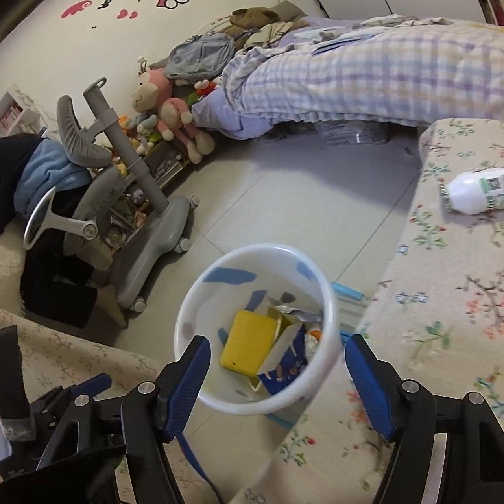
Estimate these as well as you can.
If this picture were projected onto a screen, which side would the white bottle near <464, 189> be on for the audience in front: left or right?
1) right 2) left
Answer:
1
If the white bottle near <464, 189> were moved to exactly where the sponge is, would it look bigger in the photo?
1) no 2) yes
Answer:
1
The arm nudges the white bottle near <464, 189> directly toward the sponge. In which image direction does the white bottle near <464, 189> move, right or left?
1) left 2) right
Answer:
1
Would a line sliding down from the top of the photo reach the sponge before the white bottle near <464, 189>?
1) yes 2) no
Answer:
2
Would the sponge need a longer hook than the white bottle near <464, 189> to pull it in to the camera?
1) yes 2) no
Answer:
1
